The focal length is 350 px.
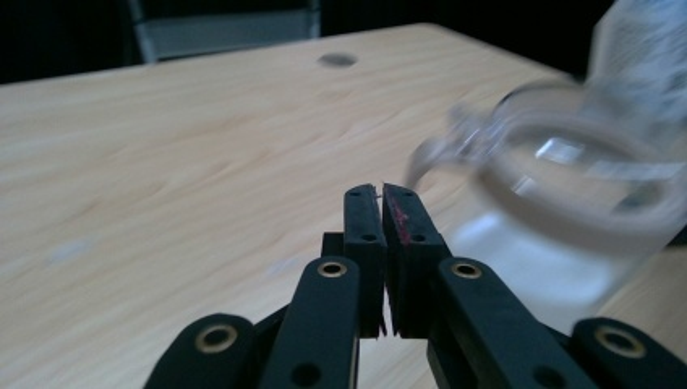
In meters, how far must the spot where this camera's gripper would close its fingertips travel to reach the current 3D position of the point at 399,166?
0.183

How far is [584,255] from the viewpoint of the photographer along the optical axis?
127mm

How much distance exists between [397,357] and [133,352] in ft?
0.411

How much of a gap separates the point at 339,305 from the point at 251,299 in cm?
14.2

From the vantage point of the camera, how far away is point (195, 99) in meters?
0.356

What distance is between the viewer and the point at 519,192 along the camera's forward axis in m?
0.127

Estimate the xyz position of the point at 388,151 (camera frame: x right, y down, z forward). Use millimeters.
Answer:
(38, -38, 306)

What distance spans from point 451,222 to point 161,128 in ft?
0.846

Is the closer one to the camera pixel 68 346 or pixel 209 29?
pixel 68 346

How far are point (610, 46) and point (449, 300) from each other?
12.00 inches

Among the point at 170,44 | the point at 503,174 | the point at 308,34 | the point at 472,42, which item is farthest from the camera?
the point at 308,34

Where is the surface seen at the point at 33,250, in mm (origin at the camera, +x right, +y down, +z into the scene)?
(-182, 32, 204)

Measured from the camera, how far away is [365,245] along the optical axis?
0.259 ft

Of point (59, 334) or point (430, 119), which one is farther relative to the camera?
point (430, 119)

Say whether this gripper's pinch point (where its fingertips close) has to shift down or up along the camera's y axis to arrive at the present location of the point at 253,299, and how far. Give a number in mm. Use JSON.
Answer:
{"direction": "down", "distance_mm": 49}

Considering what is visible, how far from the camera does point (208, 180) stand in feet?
0.857

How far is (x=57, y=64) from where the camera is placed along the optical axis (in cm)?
121.6

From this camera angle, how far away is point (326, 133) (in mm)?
321

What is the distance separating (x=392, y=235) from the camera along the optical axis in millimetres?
88

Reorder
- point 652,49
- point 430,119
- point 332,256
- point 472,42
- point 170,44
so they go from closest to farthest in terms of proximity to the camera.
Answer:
point 332,256 → point 652,49 → point 430,119 → point 472,42 → point 170,44

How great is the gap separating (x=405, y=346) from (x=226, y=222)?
0.441 feet

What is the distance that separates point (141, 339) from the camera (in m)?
0.169

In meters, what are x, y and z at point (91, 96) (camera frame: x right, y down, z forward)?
(-0.252, -0.098, 0.348)

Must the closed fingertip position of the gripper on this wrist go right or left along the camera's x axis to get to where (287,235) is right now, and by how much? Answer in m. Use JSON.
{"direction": "left", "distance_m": 0.045}

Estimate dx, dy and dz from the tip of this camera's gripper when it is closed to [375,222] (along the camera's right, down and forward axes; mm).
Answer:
(-2, 0, -25)

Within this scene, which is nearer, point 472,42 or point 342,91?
point 342,91

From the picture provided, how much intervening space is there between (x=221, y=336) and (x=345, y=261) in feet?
0.091
